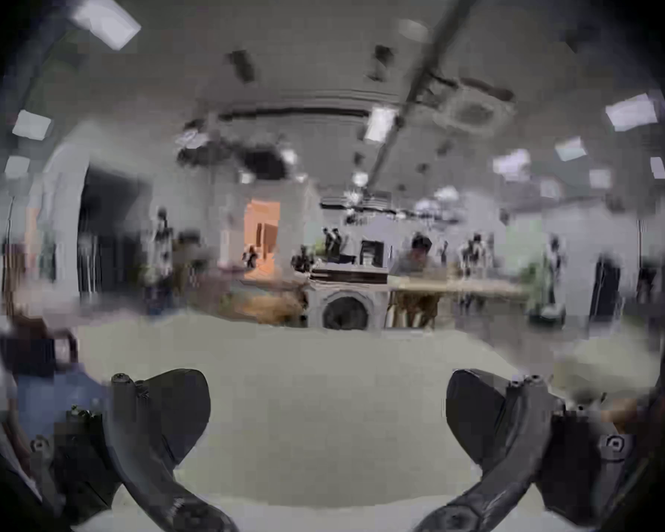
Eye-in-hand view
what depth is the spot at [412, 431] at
37.7 cm
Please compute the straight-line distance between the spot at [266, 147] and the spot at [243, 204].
219.5 cm
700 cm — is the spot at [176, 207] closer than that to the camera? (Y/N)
Y
